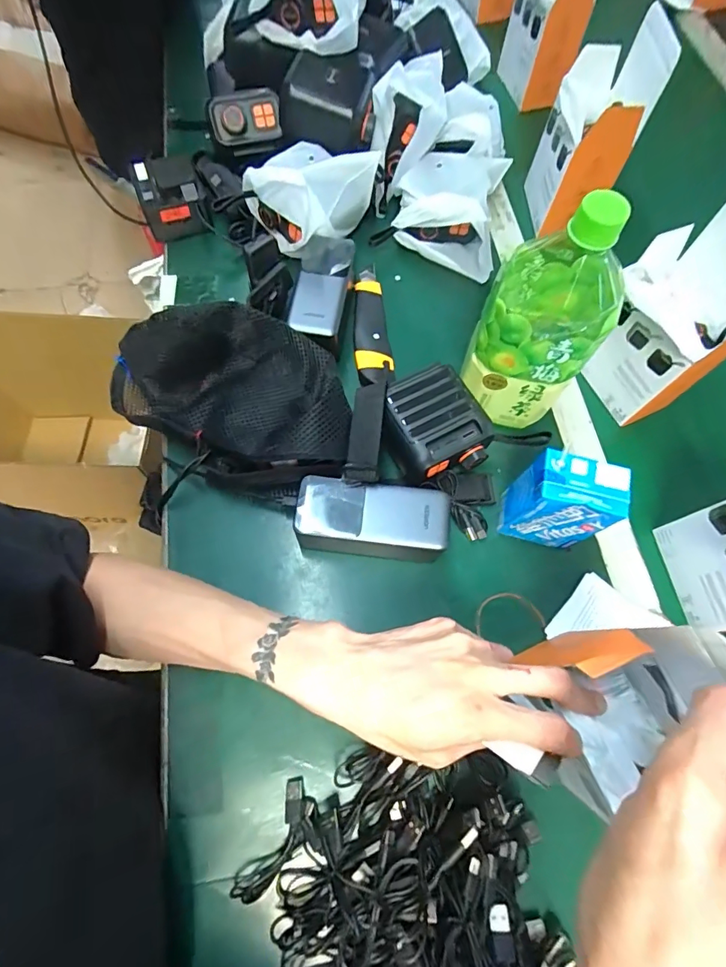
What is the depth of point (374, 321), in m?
0.493
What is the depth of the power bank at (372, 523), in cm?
40.8
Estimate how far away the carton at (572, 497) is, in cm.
38.3
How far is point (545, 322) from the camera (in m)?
0.331
